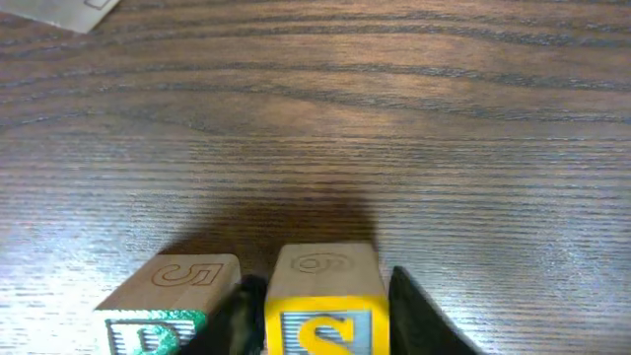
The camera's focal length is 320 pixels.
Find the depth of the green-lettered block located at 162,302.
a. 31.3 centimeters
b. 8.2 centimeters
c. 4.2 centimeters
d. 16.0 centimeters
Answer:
b
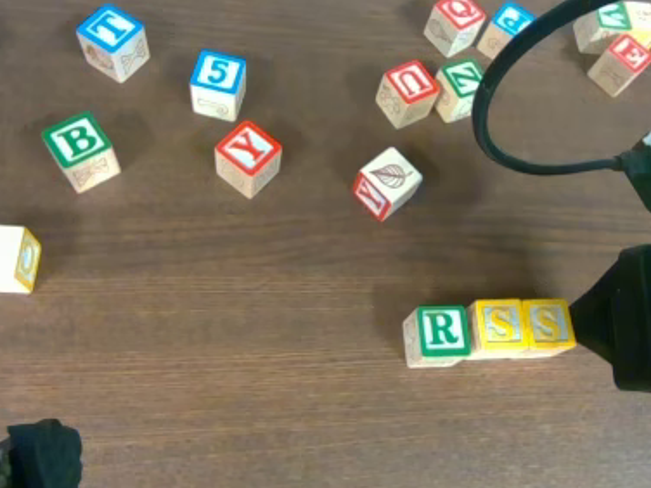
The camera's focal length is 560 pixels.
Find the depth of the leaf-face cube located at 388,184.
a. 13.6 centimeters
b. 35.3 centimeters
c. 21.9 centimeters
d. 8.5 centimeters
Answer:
b
